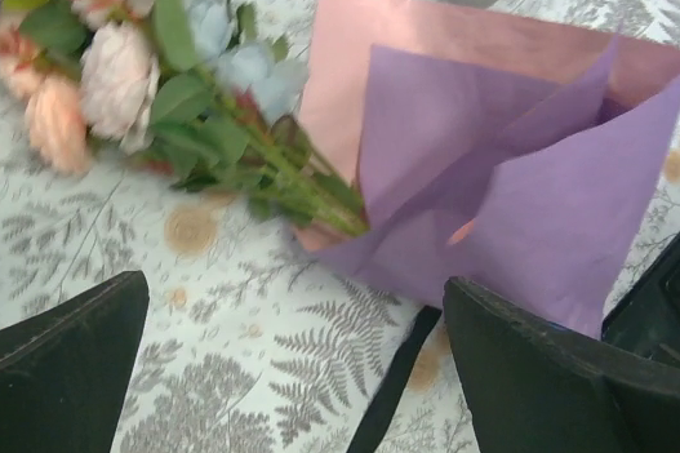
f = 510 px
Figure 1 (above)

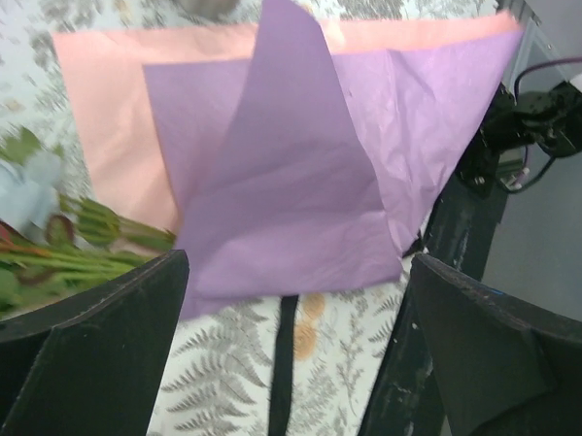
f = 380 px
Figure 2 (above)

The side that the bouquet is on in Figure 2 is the left.
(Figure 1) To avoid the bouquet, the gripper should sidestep right.
